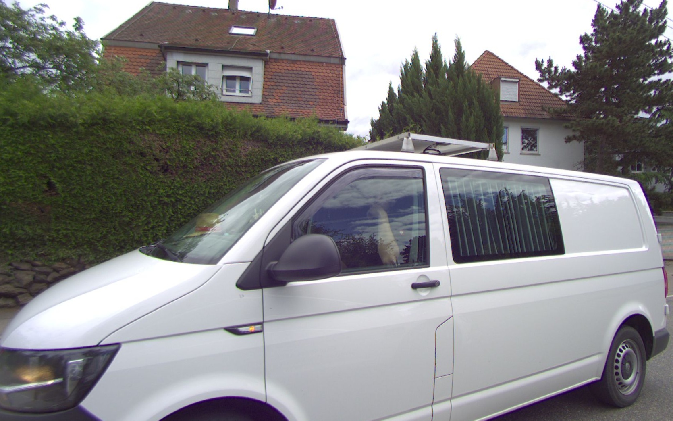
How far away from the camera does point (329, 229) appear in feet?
10.9

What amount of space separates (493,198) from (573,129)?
81.1ft

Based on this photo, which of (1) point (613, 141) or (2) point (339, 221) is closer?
(2) point (339, 221)

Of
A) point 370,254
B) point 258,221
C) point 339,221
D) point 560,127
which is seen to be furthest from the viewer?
point 560,127

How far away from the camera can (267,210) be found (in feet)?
6.24

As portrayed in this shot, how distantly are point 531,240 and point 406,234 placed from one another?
1.13 m

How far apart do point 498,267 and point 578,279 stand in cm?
88

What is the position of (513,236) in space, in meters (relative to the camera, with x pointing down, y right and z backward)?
(0.18, 1.23, -2.73)

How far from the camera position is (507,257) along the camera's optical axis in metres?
2.61

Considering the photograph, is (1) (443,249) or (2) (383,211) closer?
(1) (443,249)

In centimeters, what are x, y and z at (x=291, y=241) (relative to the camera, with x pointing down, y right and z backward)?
(13, -19, -169)

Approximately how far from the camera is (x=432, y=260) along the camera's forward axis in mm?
2277

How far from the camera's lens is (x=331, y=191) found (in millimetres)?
2033

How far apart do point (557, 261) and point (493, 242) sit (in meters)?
0.60

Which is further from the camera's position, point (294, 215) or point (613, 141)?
point (613, 141)

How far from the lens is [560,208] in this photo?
303cm

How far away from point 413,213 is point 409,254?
229 millimetres

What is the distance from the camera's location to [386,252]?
2.24 meters

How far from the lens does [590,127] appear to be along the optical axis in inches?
765

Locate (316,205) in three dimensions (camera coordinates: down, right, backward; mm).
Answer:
(-25, -95, -1921)

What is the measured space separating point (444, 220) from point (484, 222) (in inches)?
19.1

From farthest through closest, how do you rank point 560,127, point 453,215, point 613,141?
point 560,127, point 613,141, point 453,215

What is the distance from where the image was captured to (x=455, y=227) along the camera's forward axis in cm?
246
